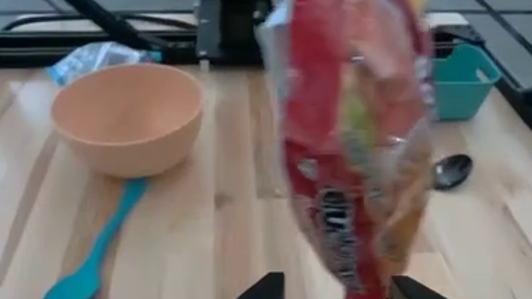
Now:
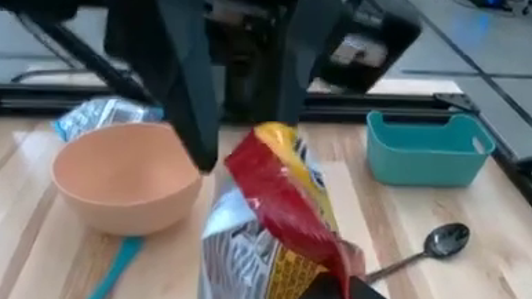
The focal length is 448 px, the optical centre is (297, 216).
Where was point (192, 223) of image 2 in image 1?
[194, 164]
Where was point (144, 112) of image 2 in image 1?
[139, 55]
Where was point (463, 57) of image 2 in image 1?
out of view
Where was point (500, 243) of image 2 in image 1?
[504, 172]
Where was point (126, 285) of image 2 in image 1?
[132, 226]
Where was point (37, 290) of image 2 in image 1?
[47, 232]
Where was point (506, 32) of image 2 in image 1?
out of view
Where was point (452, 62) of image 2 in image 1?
out of view
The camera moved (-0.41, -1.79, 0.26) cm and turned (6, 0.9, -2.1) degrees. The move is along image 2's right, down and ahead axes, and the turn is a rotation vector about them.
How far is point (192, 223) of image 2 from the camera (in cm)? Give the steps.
Same point in image 1: (194, 164)
Lens distortion: small
Corrected for the turn = (194, 164) rotated by (-6, -0.9, 2.1) degrees = (188, 207)
Disparity in y = 207 - 223 = -16 px
Pixels from centre = 207 - 216 = -9 px
Depth = (focal length * move down - pixels from centre * move ahead) / disparity = (448 * (-1.79) - (-9) * 0.26) / (-16) = (-801.92 - (-2.34)) / (-16) = -799.58 / (-16) = 50.0 cm
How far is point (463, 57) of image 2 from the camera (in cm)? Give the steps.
Same point in image 1: out of view, so can't triangulate
Depth: about 346.7 cm
